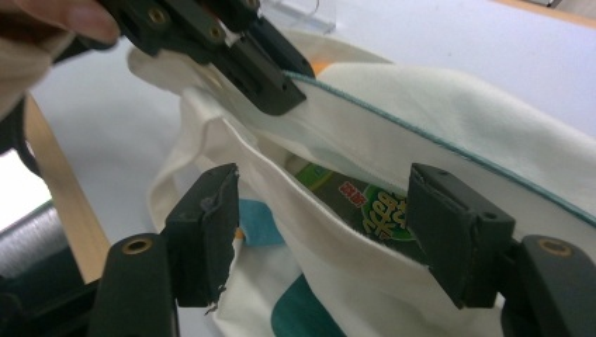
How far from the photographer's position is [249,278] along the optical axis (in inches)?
7.86

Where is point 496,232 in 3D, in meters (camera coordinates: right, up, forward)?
(0.044, -0.014, 0.068)

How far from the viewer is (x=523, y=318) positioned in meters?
0.064

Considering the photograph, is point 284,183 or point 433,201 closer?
point 433,201

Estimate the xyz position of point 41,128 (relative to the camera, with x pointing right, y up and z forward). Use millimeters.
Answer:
(-282, 44, 334)

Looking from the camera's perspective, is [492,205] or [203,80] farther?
[203,80]

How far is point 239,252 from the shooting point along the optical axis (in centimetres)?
21.1

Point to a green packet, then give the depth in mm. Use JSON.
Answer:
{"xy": [366, 204], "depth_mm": 212}

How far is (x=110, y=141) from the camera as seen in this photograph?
12.22 inches

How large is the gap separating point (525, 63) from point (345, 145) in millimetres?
279

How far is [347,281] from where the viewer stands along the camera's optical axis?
0.167m

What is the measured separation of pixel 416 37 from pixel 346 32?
0.083 metres

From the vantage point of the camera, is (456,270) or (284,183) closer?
(456,270)

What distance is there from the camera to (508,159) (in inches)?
7.25

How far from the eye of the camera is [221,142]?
15.7 centimetres

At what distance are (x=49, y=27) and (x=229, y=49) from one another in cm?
12.4

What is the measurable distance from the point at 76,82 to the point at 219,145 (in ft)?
1.084

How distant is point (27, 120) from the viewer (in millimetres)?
346
